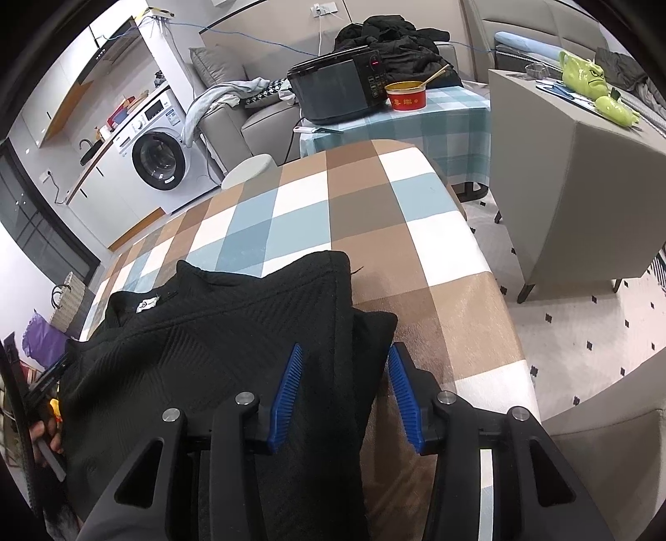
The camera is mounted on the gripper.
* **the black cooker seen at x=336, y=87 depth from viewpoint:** 560 mm
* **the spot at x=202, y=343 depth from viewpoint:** 178 mm
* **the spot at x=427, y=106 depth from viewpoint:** 593 mm
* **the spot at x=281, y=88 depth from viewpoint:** 1009 mm
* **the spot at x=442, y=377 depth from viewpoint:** 135 mm
